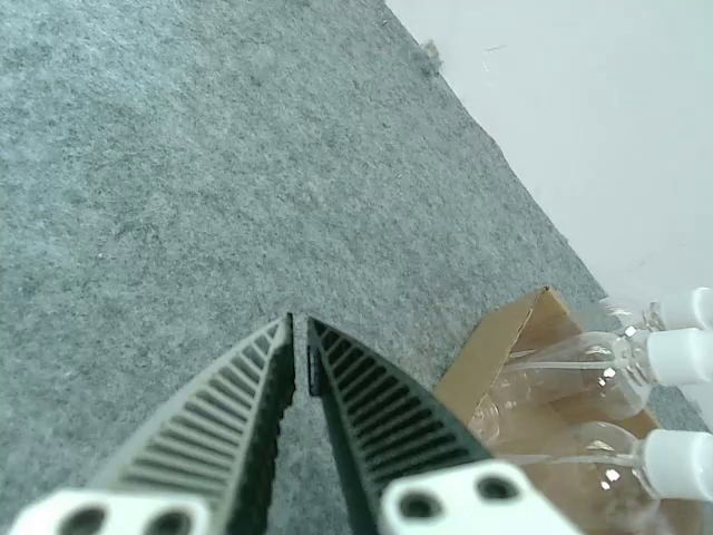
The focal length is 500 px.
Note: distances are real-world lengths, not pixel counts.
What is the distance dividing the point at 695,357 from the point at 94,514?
22.6 centimetres

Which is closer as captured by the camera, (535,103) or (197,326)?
(197,326)

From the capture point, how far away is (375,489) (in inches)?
3.27

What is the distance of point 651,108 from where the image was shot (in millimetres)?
447

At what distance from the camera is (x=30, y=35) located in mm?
256

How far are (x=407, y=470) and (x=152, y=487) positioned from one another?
1.64 inches

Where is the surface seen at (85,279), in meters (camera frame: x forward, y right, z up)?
(0.223, -0.119, -0.003)

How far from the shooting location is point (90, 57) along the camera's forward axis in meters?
0.272

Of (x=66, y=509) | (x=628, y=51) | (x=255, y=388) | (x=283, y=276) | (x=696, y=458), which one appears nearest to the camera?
(x=66, y=509)

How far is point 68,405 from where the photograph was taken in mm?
199

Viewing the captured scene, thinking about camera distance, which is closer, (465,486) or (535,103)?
(465,486)

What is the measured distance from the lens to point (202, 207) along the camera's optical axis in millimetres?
273

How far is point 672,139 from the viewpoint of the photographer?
44.5 centimetres

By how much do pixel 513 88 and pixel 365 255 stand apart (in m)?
0.297

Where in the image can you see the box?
(501,347)

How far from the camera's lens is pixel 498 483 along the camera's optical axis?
0.079m

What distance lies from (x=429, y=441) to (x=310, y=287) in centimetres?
20.8

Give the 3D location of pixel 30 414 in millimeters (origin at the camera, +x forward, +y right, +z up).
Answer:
(190, -122, -53)
